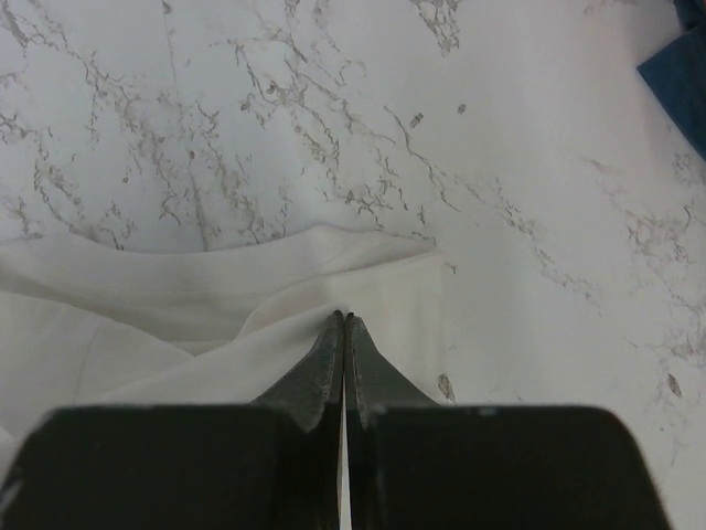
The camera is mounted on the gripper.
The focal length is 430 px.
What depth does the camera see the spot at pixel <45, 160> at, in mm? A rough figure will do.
223 millimeters

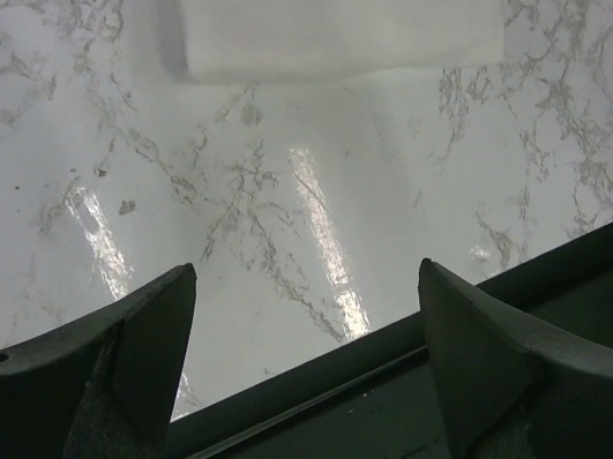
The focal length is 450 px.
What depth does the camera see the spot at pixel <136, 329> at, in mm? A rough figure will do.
100 millimeters

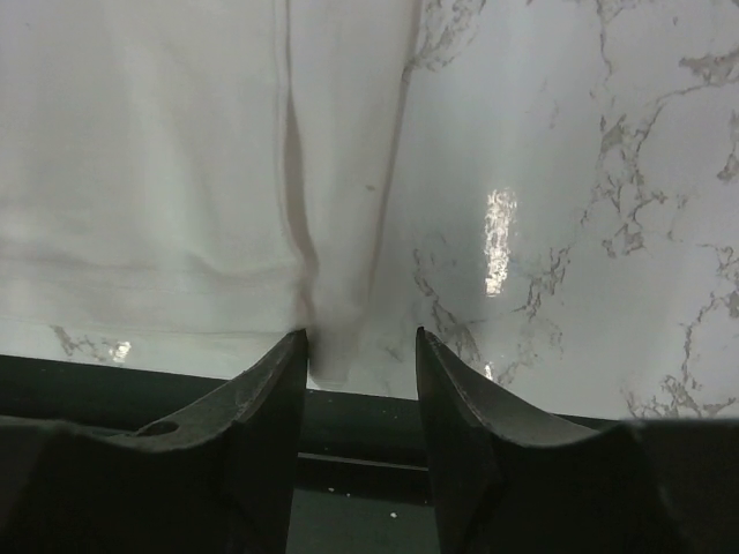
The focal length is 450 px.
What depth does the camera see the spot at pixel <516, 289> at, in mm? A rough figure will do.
146 millimeters

